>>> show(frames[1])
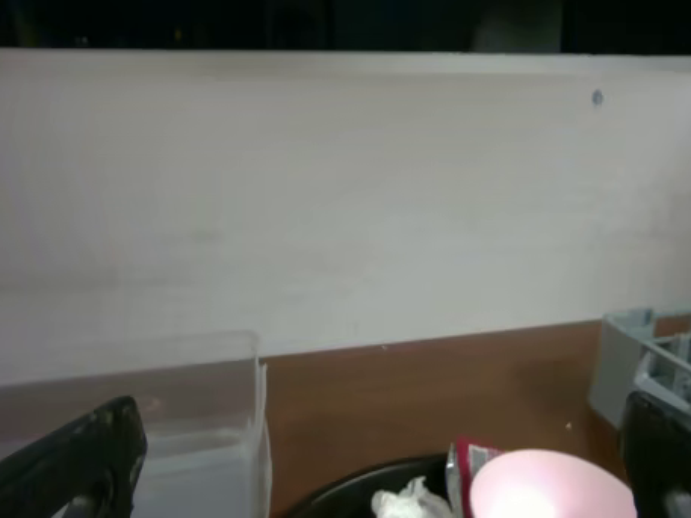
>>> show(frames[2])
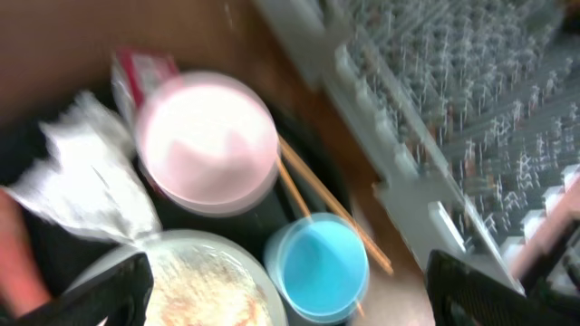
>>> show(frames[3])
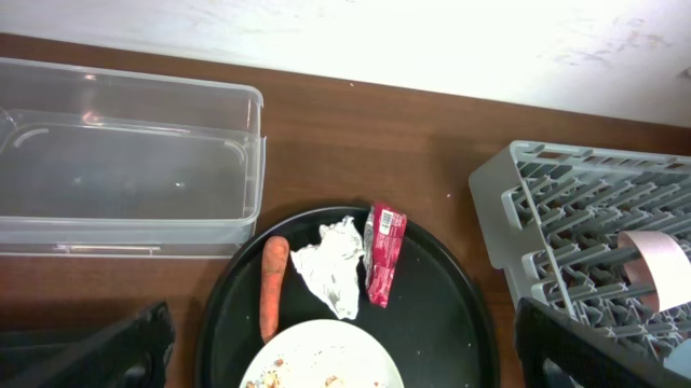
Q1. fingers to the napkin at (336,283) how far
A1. Distance from the claw tips to the napkin at (336,283) is estimated at 34.9 centimetres.

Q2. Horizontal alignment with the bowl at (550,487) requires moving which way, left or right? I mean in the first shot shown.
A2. Relative to my fingers, the bowl at (550,487) is on my right.

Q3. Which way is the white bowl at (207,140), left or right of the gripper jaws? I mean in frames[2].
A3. With the gripper as reference, the white bowl at (207,140) sits to the left.

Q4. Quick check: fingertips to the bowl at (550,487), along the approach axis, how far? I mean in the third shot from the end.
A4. The approach depth from the fingertips to the bowl at (550,487) is about 18.8 centimetres.

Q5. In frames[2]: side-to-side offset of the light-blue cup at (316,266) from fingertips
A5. To line the gripper up with the light-blue cup at (316,266), it needs to move 2.4 centimetres to the right.

